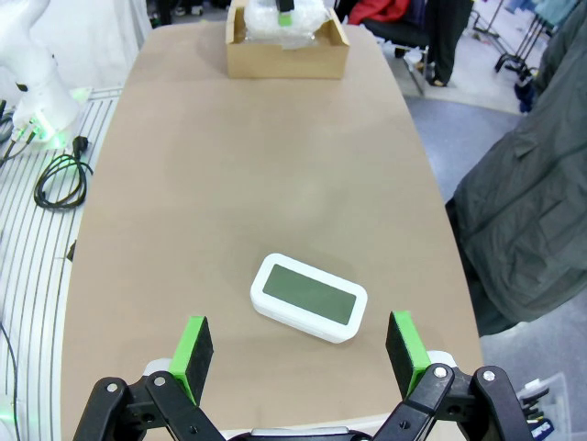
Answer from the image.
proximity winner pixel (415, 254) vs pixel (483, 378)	Pixel (483, 378).
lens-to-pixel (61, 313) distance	51 centimeters.
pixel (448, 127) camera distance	201 centimeters.
